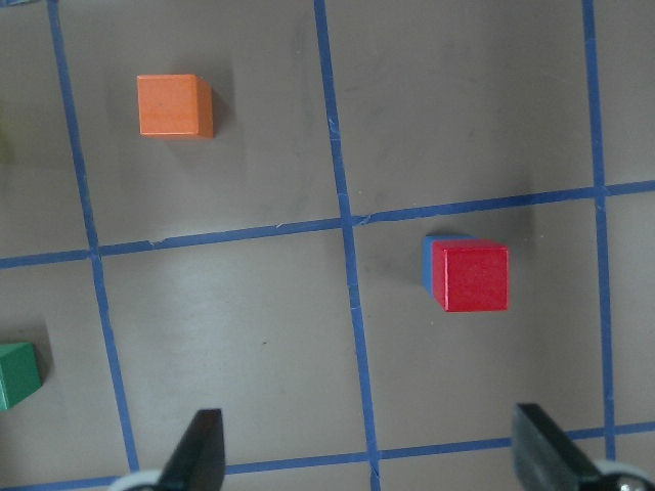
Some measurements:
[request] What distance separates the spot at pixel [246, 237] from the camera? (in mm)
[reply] 456 millimetres
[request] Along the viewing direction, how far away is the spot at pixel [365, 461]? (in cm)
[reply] 48.5 centimetres
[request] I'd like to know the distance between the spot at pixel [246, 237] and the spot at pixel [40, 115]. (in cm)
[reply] 22.4 centimetres
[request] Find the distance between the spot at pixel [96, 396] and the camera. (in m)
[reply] 0.482 metres
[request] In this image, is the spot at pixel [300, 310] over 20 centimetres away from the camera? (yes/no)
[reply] yes
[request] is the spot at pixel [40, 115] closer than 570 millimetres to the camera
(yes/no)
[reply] yes
